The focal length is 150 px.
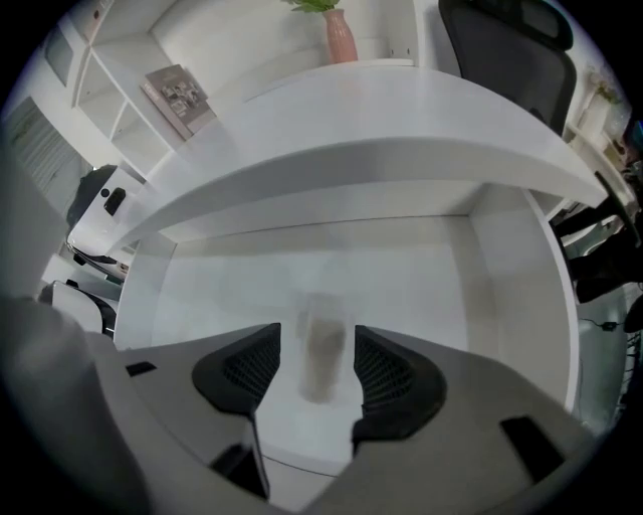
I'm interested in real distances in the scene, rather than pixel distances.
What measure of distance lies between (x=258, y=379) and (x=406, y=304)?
12.9cm

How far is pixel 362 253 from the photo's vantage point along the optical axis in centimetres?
14.8

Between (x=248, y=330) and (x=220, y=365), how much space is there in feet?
0.118

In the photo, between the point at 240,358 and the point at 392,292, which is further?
the point at 392,292

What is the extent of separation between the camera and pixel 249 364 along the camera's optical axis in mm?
62

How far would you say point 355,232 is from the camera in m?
0.157

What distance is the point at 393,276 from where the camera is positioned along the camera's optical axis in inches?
5.31

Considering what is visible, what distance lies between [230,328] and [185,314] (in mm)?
103

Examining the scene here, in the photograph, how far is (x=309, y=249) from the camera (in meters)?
0.162

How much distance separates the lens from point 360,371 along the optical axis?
0.268ft

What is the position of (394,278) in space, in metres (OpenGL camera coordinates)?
(0.070, -0.025, -0.134)

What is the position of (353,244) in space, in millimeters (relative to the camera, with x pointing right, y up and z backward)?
(33, 7, -153)

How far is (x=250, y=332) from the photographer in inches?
3.06

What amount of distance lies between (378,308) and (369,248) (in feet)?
0.190

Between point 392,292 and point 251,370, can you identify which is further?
point 392,292

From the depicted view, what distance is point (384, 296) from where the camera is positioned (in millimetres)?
131

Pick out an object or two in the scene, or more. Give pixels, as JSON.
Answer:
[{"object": "drawer floor", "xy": [422, 283]}, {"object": "book", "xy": [181, 93]}, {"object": "pink vase", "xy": [339, 35]}]
